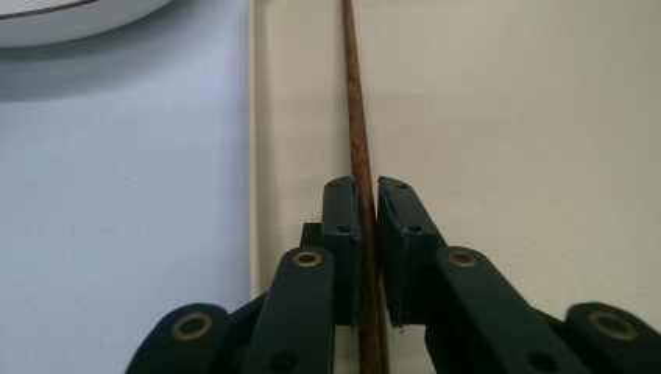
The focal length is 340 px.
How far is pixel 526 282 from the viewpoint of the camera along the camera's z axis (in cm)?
10.8

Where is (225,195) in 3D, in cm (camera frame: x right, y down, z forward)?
(-3.8, 0.3, 12.1)

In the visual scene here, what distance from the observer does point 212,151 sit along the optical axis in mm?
130

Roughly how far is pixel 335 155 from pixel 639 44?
0.17 meters

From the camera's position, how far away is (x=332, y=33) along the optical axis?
16.5cm

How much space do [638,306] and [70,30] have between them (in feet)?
0.73

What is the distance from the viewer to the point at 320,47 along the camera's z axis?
0.16 meters

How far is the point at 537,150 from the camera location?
135 millimetres

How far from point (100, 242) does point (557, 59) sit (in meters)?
0.21

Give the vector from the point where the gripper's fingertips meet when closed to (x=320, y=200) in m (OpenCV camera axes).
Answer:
(-0.013, -0.003, 0.006)

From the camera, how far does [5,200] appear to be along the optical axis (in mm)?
116

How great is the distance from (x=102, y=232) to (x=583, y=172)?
17.7 cm

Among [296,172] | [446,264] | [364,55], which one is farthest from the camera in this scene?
[364,55]

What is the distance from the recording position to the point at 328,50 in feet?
0.52

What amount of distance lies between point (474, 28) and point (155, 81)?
0.16m

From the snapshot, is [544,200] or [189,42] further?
[189,42]

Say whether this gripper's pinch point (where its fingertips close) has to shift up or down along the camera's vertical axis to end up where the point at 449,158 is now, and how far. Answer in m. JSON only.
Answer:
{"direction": "up", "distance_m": 0.019}

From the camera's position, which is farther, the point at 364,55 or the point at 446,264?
the point at 364,55

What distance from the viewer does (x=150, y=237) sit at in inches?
4.41

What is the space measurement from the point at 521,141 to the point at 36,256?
17.9cm

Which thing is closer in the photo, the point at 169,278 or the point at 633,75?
the point at 169,278

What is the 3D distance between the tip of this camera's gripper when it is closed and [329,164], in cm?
2.3

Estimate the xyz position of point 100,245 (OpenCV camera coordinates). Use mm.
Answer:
(-75, 19, 110)

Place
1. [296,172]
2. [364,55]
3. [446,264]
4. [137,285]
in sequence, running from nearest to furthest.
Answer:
[446,264] → [137,285] → [296,172] → [364,55]

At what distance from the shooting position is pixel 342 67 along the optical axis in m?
0.15

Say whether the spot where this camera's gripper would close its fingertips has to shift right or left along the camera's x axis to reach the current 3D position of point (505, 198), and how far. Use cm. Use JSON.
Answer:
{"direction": "right", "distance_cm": 5.5}

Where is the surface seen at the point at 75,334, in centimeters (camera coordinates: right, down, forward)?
(-7.3, 4.2, 9.6)
